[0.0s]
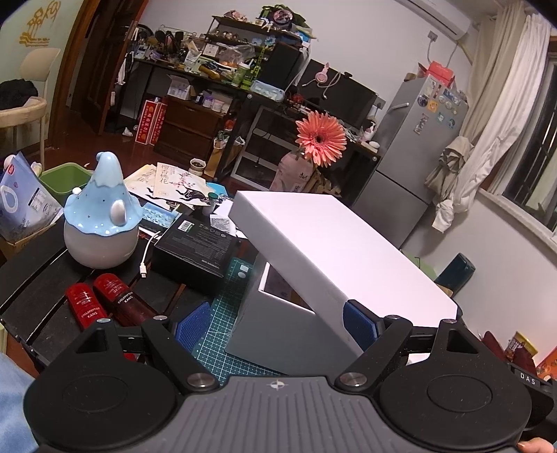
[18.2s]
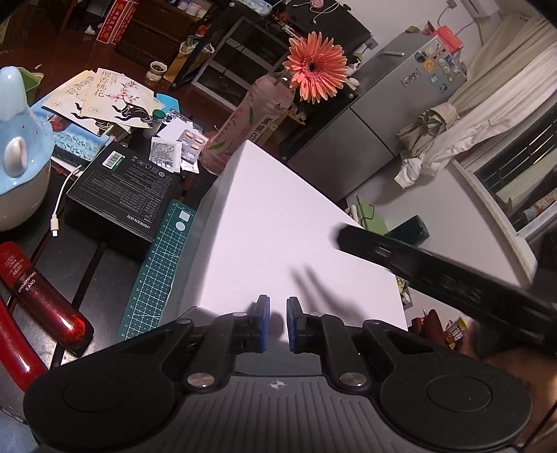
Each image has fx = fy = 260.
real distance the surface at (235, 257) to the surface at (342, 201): 1877 mm
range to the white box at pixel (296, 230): 251 mm
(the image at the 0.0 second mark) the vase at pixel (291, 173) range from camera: 461 mm
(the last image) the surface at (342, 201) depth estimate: 1951 mm
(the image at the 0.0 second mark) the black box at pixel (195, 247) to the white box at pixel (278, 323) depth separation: 100 mm
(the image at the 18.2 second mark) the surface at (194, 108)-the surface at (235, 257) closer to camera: the surface at (235, 257)
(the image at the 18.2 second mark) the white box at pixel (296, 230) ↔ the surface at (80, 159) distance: 252 mm
